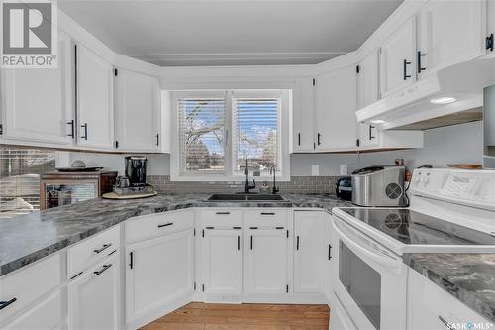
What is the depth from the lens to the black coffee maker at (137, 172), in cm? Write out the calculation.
Edge pixels: (134, 155), (134, 186)
Actual size across the view ~ 31.2 cm
Size in the image = 186 - 155 = 31 px
Focal length ~ 230 px
Distance = focal length * actual size / size in the image = 230 * 31.2 / 31 = 231.5 cm
